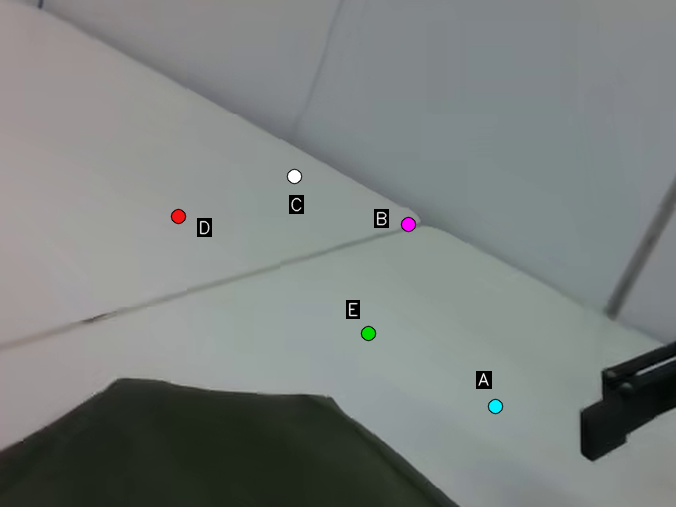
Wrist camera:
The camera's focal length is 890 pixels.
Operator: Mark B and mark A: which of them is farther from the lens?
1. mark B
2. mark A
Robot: 1
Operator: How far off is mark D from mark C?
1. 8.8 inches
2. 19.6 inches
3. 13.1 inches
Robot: 1
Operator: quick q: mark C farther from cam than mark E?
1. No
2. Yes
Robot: 2
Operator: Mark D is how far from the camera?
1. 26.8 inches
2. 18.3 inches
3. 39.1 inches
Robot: 1
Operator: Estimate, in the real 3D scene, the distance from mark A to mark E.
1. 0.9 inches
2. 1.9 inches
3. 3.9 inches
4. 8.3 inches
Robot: 3
